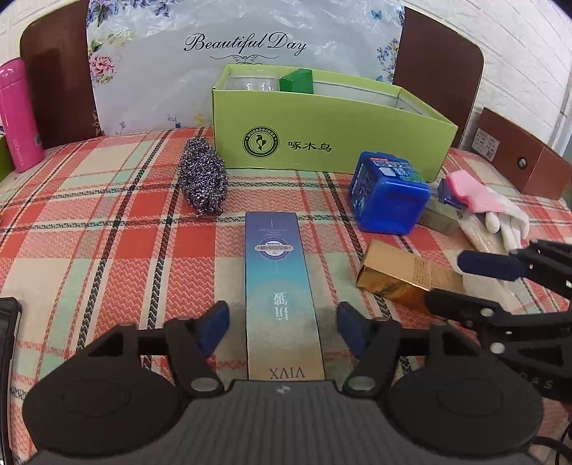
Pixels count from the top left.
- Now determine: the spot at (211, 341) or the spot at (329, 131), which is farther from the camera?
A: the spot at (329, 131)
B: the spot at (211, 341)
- A
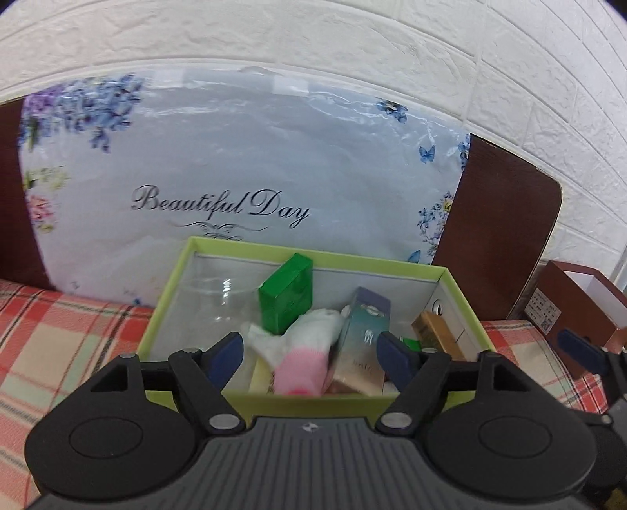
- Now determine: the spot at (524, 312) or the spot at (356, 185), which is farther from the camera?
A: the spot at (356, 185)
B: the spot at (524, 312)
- B
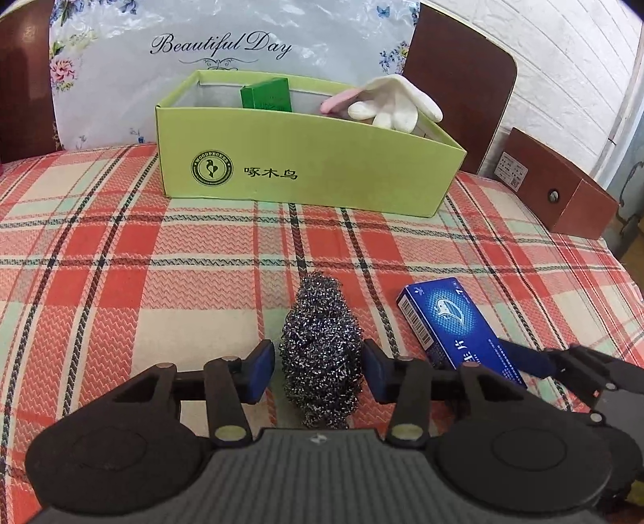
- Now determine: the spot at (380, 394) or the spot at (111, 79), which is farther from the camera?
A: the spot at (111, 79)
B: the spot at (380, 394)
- A
